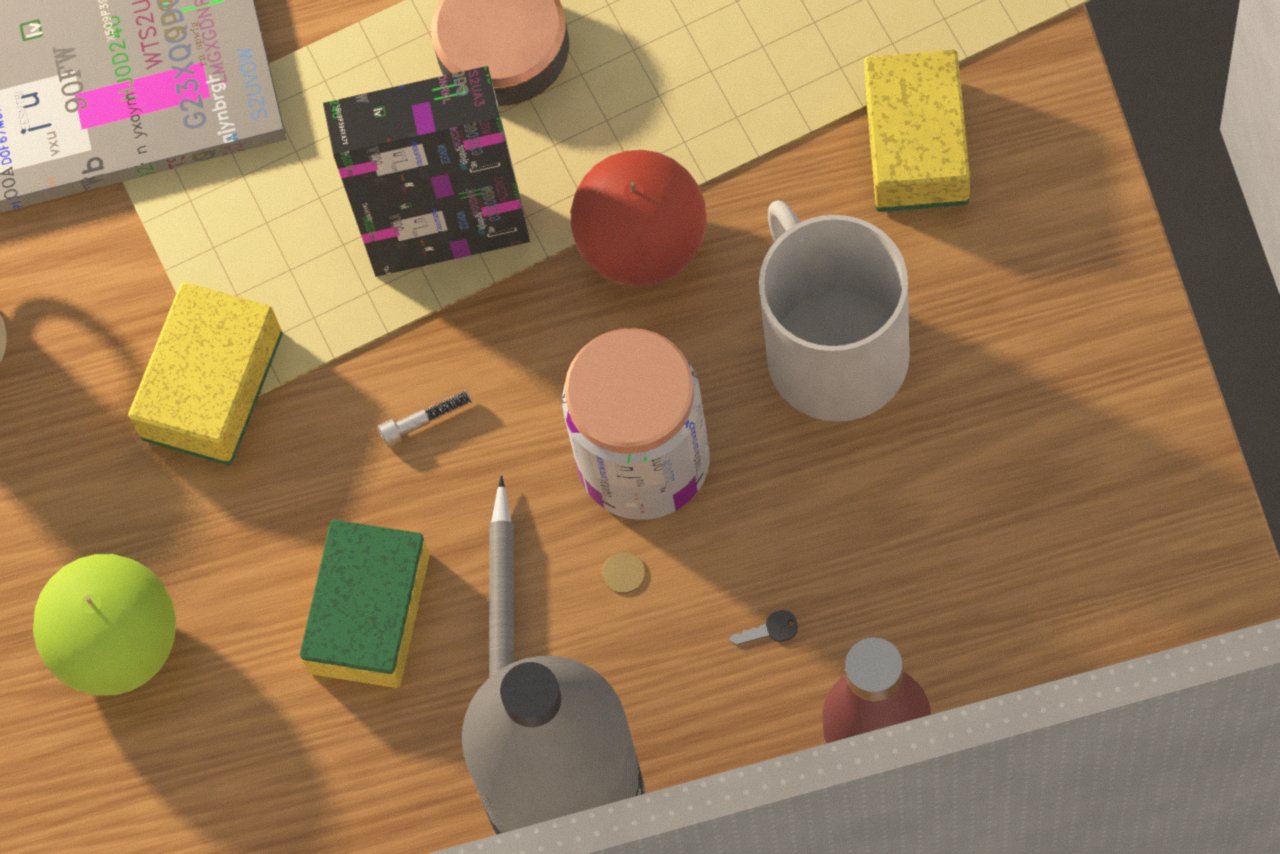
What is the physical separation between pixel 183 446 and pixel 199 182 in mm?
185

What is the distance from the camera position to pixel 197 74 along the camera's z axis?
7.791 feet

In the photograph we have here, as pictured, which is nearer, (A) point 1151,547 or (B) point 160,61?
(A) point 1151,547

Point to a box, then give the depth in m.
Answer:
[427, 171], 2.211 m

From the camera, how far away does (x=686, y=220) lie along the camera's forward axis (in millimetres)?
2258

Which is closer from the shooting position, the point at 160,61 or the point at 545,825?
the point at 545,825

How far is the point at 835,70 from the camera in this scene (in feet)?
7.735

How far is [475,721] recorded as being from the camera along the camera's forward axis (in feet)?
6.424

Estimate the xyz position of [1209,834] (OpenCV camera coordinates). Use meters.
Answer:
(0.300, 0.215, 1.971)

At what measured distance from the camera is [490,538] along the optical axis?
2250mm

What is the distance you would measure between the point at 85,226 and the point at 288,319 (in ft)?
0.490

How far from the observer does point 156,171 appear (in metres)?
2.365

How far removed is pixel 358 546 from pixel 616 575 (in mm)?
156

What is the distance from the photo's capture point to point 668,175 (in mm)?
2261

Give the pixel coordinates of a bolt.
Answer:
[420,419]

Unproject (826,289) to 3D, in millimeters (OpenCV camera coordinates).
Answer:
(115, -84, 2295)

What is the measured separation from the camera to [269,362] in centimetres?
230.7

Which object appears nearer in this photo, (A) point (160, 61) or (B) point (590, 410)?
(B) point (590, 410)

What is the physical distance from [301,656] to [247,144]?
353 mm
